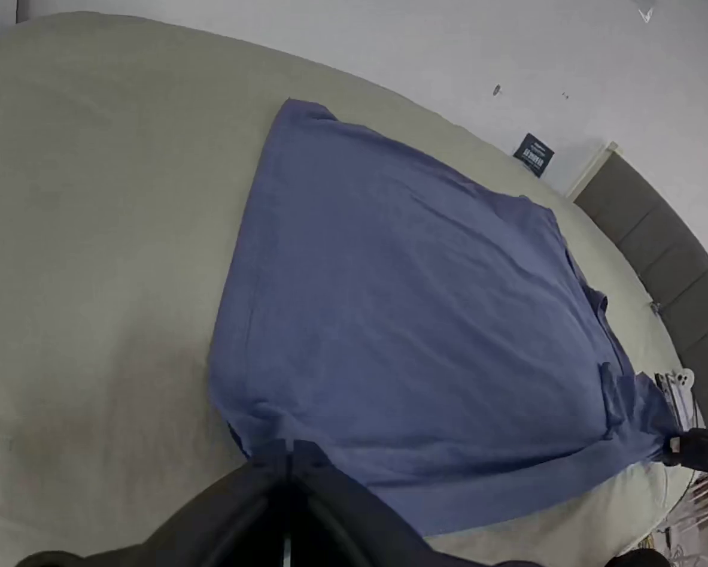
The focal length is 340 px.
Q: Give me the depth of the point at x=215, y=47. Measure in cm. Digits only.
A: 60.7
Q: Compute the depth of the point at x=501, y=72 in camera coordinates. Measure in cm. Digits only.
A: 97.3
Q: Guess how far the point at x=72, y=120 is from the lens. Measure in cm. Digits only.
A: 23.7
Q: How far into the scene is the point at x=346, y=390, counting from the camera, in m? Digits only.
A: 0.215
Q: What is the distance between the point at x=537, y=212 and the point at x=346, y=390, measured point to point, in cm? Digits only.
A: 50.1
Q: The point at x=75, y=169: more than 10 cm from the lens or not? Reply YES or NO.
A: YES
